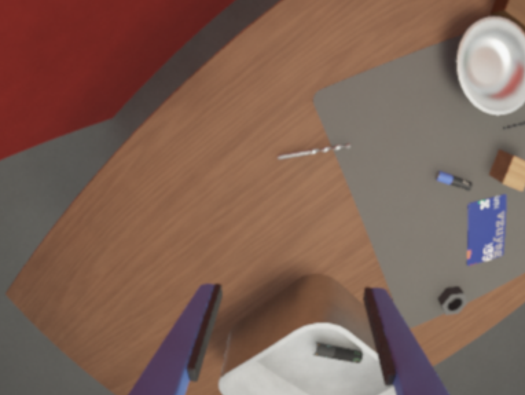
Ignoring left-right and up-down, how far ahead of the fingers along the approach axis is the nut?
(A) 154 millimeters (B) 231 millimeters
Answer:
B
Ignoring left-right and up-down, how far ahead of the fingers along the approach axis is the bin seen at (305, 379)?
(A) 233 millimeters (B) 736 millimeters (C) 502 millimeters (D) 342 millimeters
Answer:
A
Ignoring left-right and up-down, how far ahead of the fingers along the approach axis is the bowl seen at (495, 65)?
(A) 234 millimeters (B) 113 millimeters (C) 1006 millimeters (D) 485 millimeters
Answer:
A
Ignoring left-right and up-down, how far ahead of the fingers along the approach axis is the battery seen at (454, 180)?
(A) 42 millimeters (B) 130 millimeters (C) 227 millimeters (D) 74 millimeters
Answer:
C
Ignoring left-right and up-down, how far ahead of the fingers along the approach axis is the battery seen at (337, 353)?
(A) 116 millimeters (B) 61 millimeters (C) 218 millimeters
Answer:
C
